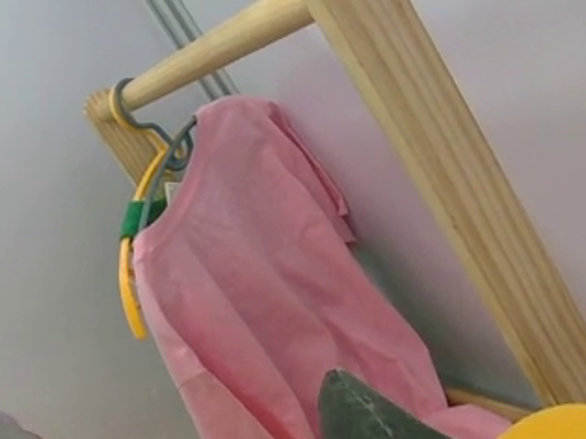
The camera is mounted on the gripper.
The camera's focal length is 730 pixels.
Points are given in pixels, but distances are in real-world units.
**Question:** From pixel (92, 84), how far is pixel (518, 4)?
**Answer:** 55.5 cm

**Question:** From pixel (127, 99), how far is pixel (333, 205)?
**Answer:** 32.9 cm

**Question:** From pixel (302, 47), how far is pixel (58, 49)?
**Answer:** 32.2 cm

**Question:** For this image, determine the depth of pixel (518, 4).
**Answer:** 59.2 cm

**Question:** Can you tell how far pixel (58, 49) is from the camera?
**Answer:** 92.3 cm

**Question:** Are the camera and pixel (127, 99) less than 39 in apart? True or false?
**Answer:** true

